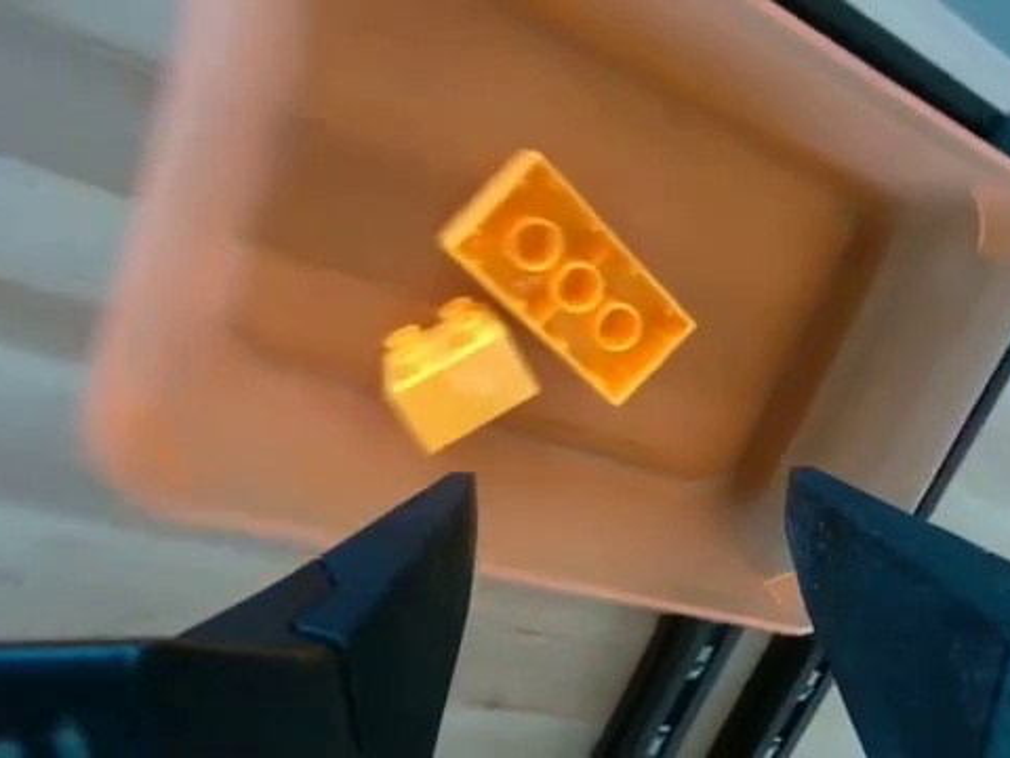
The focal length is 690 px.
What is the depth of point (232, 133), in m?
0.169
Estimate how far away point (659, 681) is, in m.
0.258
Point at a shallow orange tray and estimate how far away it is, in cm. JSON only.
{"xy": [899, 190], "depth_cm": 19.9}
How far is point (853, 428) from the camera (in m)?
0.218
